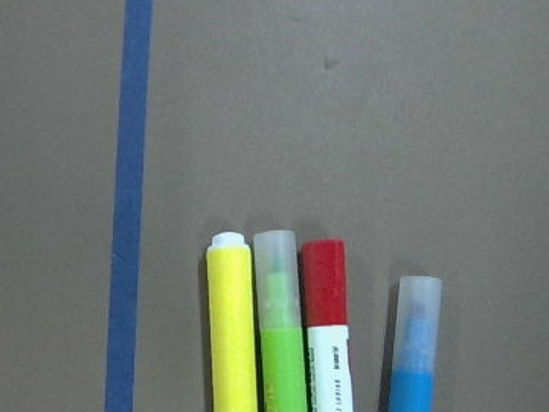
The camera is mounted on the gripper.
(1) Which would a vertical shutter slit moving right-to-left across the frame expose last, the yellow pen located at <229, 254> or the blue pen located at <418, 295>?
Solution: the yellow pen
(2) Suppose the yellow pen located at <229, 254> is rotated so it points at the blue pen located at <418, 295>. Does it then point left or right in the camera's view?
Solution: right
